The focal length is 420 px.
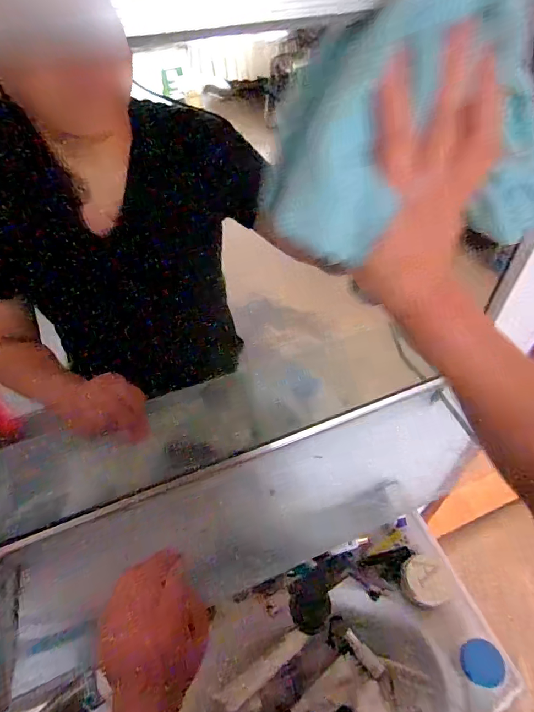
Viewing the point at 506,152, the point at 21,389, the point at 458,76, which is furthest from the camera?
the point at 21,389

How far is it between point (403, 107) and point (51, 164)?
18.31 inches

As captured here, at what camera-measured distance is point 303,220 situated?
0.273 meters

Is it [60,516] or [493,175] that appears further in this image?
[60,516]

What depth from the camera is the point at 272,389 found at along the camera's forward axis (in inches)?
39.74

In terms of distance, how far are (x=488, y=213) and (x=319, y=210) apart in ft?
0.460

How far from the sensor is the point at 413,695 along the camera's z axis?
2.133 feet

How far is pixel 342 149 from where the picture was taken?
24.9 centimetres

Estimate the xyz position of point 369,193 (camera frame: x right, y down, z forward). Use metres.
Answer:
(0.062, -0.099, 0.256)

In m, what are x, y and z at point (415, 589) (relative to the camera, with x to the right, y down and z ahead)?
(0.235, 0.369, 0.661)

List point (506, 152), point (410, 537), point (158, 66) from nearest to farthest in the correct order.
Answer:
point (506, 152) → point (158, 66) → point (410, 537)

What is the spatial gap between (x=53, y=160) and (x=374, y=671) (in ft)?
2.929

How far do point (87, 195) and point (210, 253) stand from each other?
0.215 metres

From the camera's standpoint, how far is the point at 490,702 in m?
0.613

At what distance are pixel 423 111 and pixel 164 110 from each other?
50.3 centimetres

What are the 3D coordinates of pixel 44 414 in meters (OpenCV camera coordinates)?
(-0.296, 0.077, 0.557)

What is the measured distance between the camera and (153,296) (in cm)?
68.9

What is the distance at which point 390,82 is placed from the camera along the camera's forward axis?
0.228 m

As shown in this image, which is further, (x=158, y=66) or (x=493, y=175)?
(x=158, y=66)

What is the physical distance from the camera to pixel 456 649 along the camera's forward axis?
65.3 centimetres

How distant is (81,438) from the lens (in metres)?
0.610

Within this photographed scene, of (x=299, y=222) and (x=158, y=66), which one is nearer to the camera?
(x=299, y=222)

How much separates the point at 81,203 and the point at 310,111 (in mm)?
429
